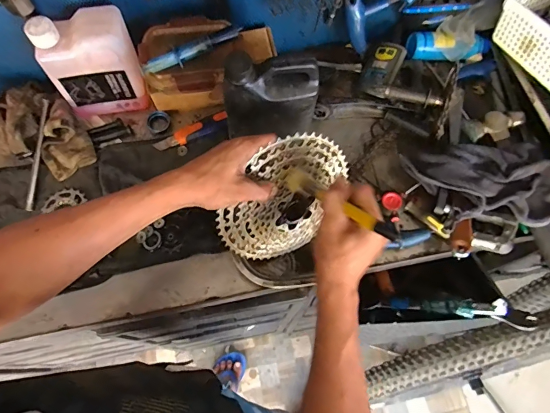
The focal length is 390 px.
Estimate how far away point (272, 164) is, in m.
0.508
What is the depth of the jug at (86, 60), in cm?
59.5
